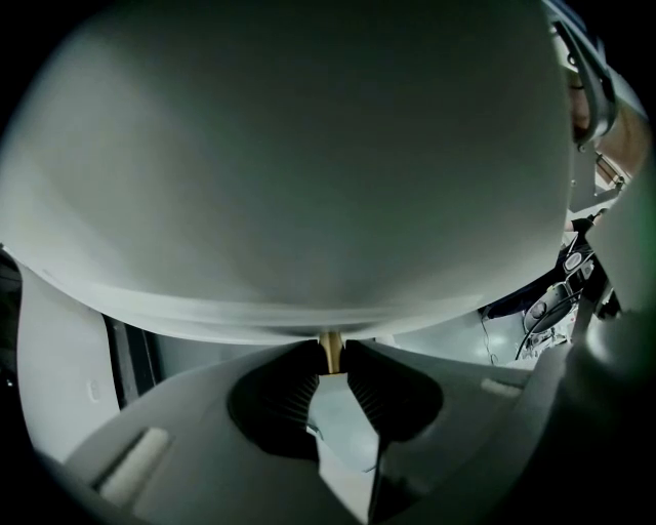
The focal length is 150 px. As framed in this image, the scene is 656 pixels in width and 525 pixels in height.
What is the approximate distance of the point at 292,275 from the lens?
0.048 meters

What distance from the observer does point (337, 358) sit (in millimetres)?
92
